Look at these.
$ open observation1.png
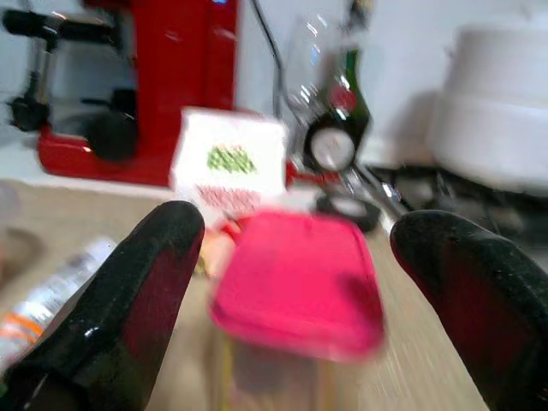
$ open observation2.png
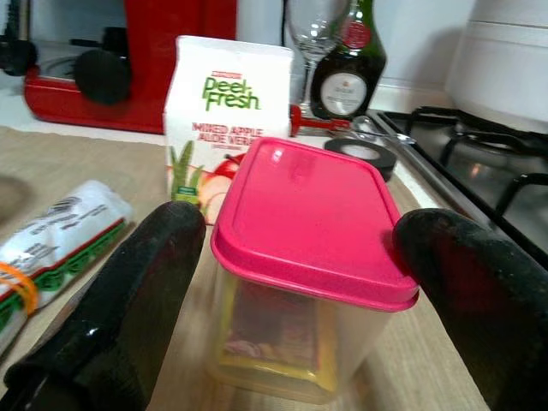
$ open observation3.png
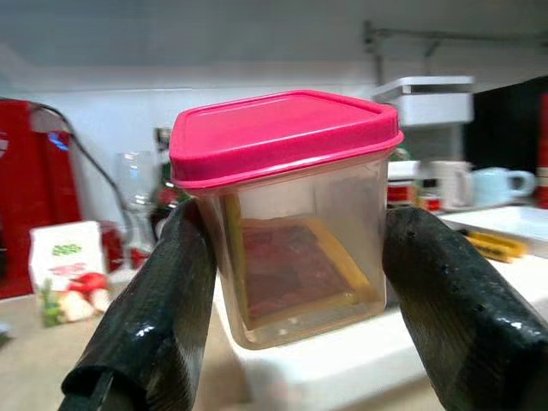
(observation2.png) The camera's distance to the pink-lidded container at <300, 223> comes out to 0.108 metres.
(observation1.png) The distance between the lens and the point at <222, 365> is 0.122 metres.
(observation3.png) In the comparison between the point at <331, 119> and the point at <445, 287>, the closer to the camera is the point at <445, 287>.
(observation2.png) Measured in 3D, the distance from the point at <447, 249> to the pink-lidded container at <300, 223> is 0.043 metres.
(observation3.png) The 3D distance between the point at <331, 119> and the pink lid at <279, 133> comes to 0.015 metres.
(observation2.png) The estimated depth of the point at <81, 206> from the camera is 0.167 metres.
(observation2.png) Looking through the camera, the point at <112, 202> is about 0.181 metres away.
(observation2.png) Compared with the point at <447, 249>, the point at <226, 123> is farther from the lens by 0.099 metres.
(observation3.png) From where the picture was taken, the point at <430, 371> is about 0.071 metres away.
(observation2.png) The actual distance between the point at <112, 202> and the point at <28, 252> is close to 0.051 metres.
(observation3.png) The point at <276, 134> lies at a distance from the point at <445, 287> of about 0.047 metres.
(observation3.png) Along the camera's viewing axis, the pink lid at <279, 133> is 0.080 metres out.
